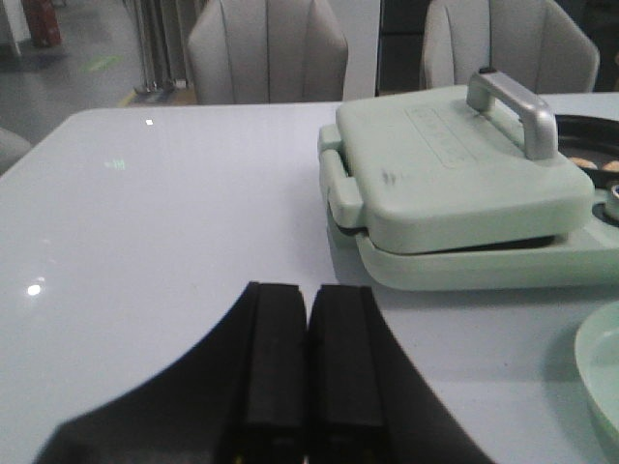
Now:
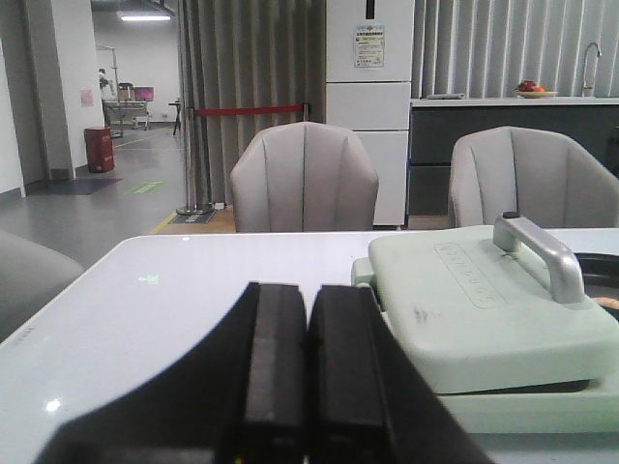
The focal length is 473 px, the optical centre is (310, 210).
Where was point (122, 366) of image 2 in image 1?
[81, 242]
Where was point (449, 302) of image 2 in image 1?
[418, 164]
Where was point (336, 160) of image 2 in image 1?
[301, 25]
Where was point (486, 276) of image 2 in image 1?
[457, 137]
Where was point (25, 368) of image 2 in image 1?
out of view
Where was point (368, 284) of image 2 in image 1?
[335, 151]
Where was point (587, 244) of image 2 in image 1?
[559, 107]
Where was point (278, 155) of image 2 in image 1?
[238, 20]
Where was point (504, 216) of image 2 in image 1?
[480, 71]
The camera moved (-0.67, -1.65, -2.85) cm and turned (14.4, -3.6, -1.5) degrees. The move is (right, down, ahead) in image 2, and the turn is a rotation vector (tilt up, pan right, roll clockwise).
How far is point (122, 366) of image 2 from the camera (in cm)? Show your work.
Match in image 1: (81, 242)
Lens distortion: small
Without the rotation = (81, 242) rotated by (-14.4, 3.6, 1.5) degrees = (104, 358)
Parallax in x = 104 - 122 = -18 px
Pixels from centre = 104 - 310 = -206 px
Depth = (focal length * move right - pixels from centre * move ahead) / parallax = (473 * (-0.67) - (-206) * (-2.85)) / (-18) = (-316.91 - 587.1) / (-18) = -904.01 / (-18) = 50.2 cm
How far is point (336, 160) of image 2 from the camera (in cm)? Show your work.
Match in image 1: (301, 25)
Lens distortion: small
Without the rotation = (301, 25) rotated by (-14.4, 3.6, 1.5) degrees = (334, 152)
Parallax in y = 152 - 160 = -8 px, too small to triangulate
Estimated depth: about 162.2 cm
